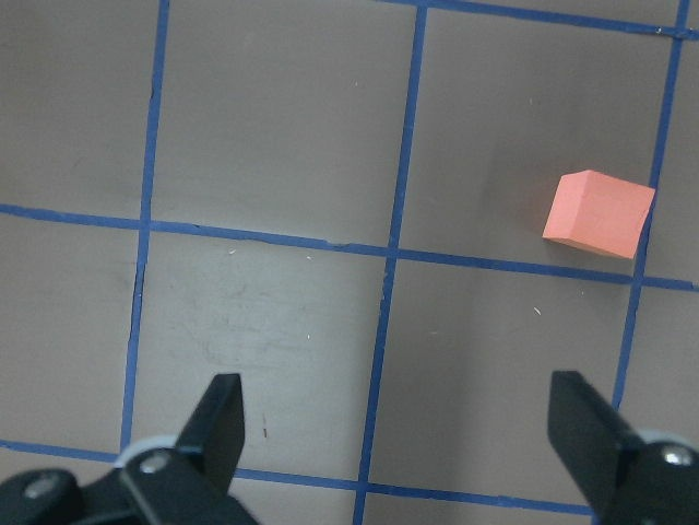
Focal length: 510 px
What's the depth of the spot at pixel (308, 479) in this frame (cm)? around 51.2 cm
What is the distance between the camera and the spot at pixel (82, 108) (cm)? around 48.2 cm
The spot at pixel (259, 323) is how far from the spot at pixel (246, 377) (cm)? around 5.6 cm
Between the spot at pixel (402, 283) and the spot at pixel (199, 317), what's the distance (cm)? around 20.0 cm
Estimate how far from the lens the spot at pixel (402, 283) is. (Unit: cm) around 49.5 cm
